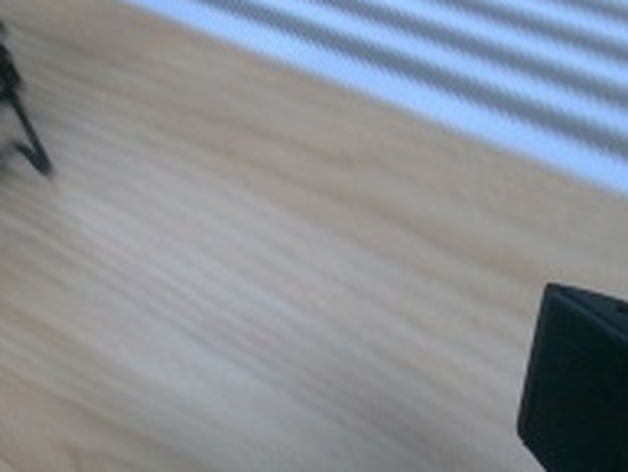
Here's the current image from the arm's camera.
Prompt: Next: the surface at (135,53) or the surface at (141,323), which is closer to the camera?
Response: The surface at (141,323) is closest.

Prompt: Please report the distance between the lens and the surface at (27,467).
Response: Its depth is about 173 mm.

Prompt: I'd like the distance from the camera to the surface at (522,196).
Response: I'd say 240 mm.

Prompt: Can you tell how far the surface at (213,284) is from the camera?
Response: The camera is 212 mm from the surface at (213,284).

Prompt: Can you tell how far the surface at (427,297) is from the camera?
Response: Maybe 215 mm.

